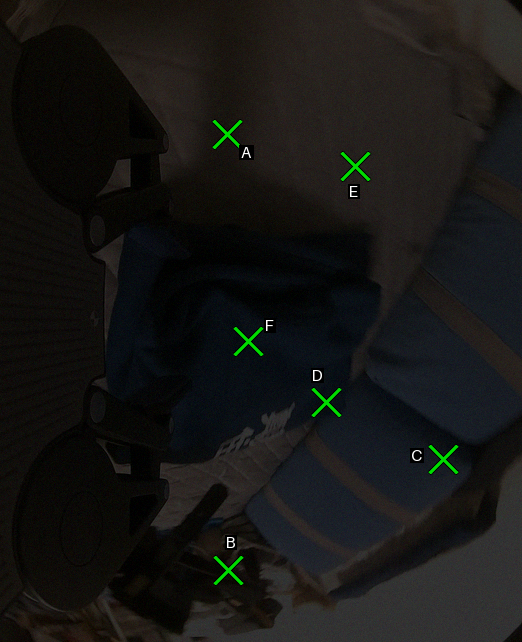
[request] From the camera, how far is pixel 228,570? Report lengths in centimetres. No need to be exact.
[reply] 65
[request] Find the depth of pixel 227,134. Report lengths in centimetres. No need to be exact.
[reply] 18
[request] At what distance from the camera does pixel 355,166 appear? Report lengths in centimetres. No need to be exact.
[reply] 25
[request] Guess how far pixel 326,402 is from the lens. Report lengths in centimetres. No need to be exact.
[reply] 39
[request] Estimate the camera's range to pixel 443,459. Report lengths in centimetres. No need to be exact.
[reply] 42
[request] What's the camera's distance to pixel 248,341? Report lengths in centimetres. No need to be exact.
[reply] 22
